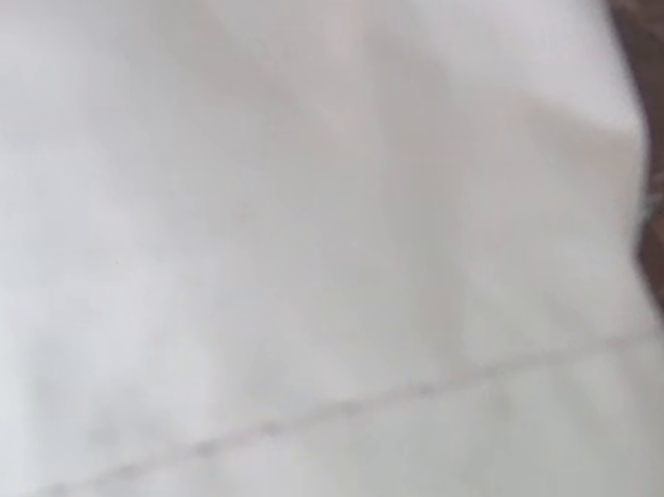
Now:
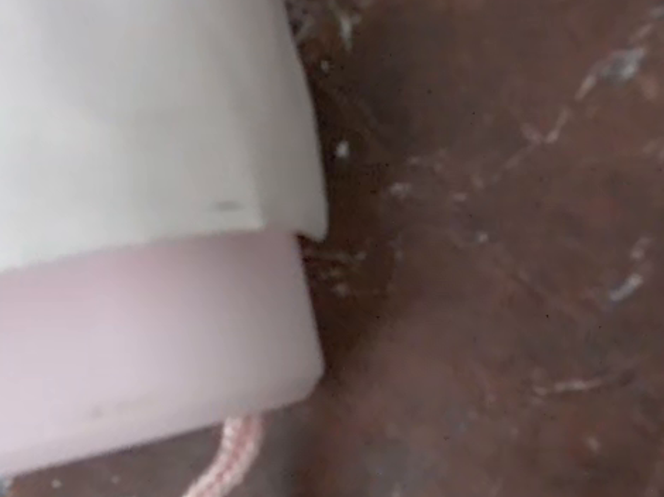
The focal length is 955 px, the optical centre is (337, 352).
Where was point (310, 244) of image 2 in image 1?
hidden
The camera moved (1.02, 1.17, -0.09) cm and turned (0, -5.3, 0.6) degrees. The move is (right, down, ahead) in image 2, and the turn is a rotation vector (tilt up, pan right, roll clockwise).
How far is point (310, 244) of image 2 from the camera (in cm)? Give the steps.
Match in image 1: hidden, so can't triangulate
Depth by eye ≈ 10.0 cm
